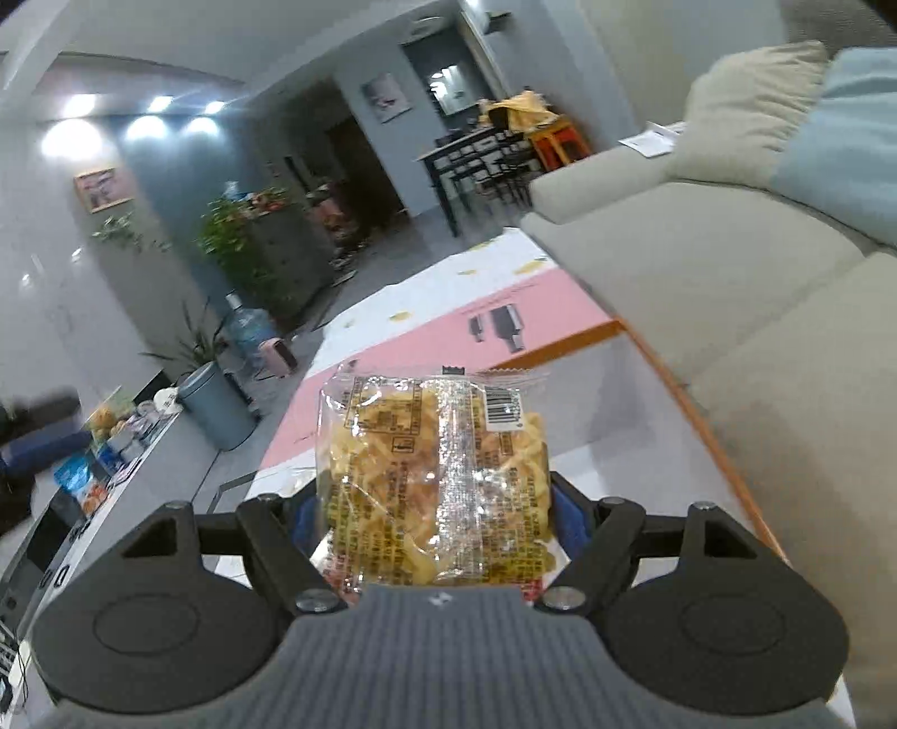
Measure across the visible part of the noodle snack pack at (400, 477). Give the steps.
True size ≈ 6.5 cm
Opposite edges: (316, 477), (549, 477)
Apparent size = 549 − 316 = 233 px
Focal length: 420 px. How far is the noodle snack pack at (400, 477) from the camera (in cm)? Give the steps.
Depth = focal length × true size / apparent size = 420 × 6.5 / 233 = 11.7 cm
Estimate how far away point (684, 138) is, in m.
0.770
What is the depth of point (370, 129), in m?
4.594
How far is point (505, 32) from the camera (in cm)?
266.8
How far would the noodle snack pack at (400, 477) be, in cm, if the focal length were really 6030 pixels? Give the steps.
Depth = focal length × true size / apparent size = 6030 × 6.5 / 233 = 168.2 cm
